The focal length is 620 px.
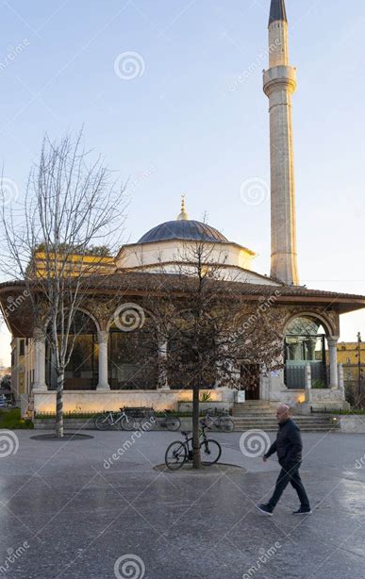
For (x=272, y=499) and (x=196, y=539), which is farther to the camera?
(x=272, y=499)

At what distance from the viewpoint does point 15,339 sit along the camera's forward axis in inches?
2951

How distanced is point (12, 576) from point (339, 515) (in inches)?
182

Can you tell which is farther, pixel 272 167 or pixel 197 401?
pixel 272 167

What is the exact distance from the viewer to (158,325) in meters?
13.5

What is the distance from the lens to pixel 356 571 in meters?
6.01

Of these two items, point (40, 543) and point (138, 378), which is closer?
point (40, 543)

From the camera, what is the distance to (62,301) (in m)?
21.7

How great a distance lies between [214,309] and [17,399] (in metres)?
50.0

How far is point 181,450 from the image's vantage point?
14864 millimetres

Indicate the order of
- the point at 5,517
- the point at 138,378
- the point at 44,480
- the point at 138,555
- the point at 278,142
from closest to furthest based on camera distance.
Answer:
1. the point at 138,555
2. the point at 5,517
3. the point at 44,480
4. the point at 138,378
5. the point at 278,142

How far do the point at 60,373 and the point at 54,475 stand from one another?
877 centimetres

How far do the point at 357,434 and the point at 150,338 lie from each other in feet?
42.8

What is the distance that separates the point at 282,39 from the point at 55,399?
87.1 ft

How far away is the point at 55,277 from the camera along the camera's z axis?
68.7 ft

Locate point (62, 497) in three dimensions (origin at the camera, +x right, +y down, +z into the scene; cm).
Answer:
(-189, 329, 995)

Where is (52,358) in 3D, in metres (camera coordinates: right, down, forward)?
(-5.51, 2.93, 26.42)

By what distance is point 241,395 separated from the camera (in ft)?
93.7

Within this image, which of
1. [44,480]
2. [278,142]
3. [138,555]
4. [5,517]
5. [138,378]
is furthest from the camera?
[278,142]

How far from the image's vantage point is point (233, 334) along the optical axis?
13456 mm

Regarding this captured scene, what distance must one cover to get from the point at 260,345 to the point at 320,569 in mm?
7661

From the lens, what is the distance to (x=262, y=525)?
7924 mm

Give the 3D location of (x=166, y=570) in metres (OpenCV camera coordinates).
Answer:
(-0.15, 2.68, 6.03)
